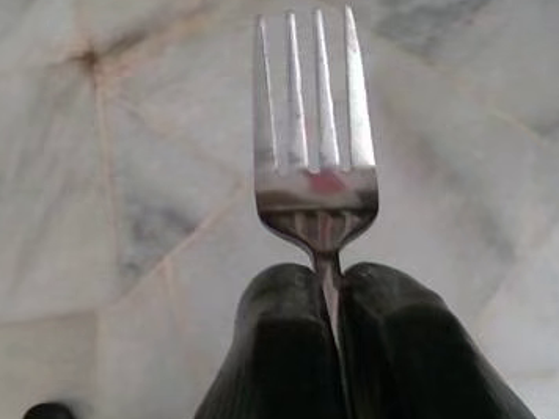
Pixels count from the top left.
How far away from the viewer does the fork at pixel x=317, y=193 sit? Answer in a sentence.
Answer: Seen from the camera, the fork at pixel x=317, y=193 lies at a depth of 11.8 centimeters.
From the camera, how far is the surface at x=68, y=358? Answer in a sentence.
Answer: Looking through the camera, the surface at x=68, y=358 is about 69.6 centimeters away.
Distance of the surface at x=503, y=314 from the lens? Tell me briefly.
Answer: The scene depth at the surface at x=503, y=314 is 66.1 centimeters.
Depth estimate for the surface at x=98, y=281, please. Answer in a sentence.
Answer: The distance from the camera to the surface at x=98, y=281 comes out to 71.7 centimeters.
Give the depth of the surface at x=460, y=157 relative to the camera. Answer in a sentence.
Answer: In this image, the depth of the surface at x=460, y=157 is roughly 70.8 centimeters.
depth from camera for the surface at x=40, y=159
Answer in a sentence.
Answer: The camera sees the surface at x=40, y=159 at a depth of 77.0 centimeters.
